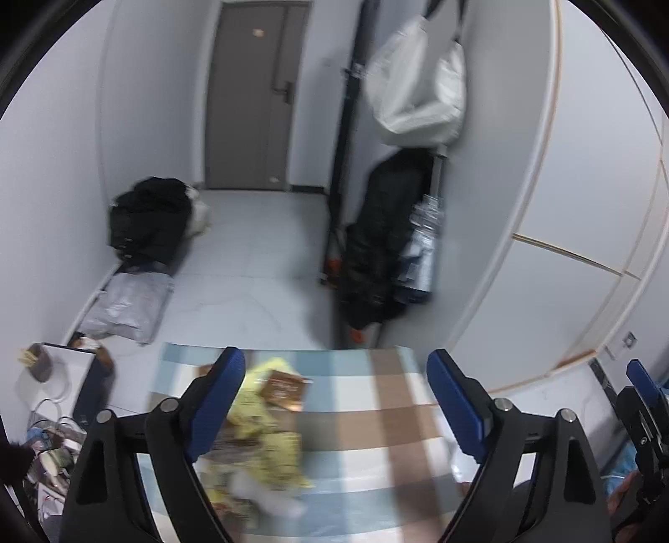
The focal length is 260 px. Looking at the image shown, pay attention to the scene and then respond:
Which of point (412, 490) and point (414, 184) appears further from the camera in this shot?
point (414, 184)

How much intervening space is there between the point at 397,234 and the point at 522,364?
57.6 centimetres

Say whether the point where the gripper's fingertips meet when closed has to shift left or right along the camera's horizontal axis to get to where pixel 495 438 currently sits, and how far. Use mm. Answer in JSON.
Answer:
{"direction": "right", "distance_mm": 49}

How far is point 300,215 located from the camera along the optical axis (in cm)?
185.8

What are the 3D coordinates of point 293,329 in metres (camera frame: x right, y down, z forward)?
(-0.155, 0.174, 0.982)

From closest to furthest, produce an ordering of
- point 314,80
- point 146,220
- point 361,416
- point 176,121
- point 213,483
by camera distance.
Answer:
point 213,483 < point 361,416 < point 146,220 < point 176,121 < point 314,80

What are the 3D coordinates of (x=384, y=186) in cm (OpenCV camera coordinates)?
(9.5, -18.6, 45.3)

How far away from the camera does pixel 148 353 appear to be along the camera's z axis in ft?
2.432

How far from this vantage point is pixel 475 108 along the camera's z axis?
0.335 m

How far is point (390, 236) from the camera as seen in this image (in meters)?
0.494

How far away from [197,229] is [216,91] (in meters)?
1.404

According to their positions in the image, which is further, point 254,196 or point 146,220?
point 254,196

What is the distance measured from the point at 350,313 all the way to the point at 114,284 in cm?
98.7

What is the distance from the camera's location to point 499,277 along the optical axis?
13.89 inches

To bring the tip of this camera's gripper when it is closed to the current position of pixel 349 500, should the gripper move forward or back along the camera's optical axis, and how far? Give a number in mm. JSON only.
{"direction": "forward", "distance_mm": 96}

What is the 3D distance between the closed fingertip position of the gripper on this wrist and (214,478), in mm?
235

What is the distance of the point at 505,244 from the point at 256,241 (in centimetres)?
137.0

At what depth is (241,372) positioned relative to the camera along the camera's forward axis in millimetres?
100

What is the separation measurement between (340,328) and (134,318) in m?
0.806

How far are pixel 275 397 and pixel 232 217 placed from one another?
1.646 m

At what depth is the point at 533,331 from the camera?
486 millimetres

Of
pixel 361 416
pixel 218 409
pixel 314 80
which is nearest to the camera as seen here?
pixel 218 409

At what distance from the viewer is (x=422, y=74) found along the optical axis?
0.336 m

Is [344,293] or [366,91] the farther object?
[344,293]

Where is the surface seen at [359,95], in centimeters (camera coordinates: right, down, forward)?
(9.2, -66.4, 72.3)

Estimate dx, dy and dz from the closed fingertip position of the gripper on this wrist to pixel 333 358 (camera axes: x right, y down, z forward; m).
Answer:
(0.000, 0.082, 0.268)

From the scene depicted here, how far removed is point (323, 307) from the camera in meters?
1.107
